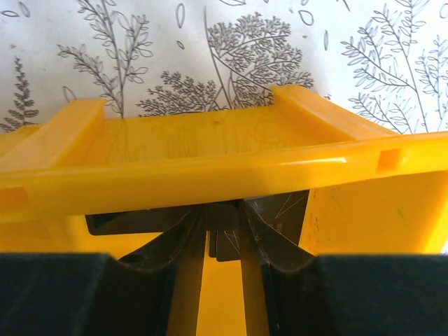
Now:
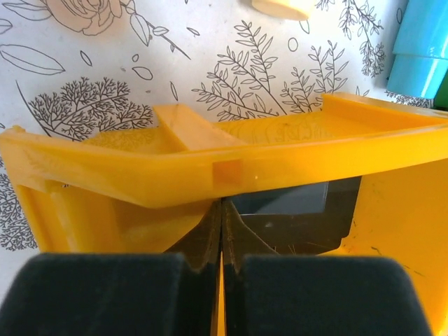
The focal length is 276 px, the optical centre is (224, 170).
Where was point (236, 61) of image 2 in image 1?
[388, 20]
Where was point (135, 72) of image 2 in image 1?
[300, 16]
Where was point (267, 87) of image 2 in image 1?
[406, 51]
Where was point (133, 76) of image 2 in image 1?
[297, 19]
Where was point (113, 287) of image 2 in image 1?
on the gripper
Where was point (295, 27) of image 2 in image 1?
out of view
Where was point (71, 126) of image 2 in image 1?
[233, 57]
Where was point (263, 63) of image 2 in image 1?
[411, 26]
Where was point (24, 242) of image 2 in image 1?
hidden
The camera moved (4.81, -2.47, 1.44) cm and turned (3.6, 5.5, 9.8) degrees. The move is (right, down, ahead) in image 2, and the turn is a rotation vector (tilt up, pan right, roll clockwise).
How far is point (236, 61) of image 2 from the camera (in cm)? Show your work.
Same point in image 1: (388, 20)
Lens distortion: small
Corrected for the turn = (388, 20) rotated by (-3.6, -5.5, -9.8) degrees = (326, 26)
Shift in x = 326 - 236 = 90 px
Pixels from centre = 326 - 224 = 102 px
Depth = (focal length * move right - pixels from centre * move ahead) / shift = (276 * 4.81 - 102 * 1.44) / 90 = (1327.56 - 146.88) / 90 = 1180.68 / 90 = 13.1 cm
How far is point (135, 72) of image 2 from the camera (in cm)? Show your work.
Same point in image 1: (300, 16)
Lens distortion: small
Corrected for the turn = (300, 16) rotated by (-3.6, -5.5, -9.8) degrees = (246, 32)
Shift in x = 246 - 135 = 111 px
Pixels from centre = 246 - 224 = 22 px
Depth = (focal length * move right - pixels from centre * move ahead) / shift = (276 * 4.81 - 22 * 1.44) / 111 = (1327.56 - 31.68) / 111 = 1295.88 / 111 = 11.7 cm
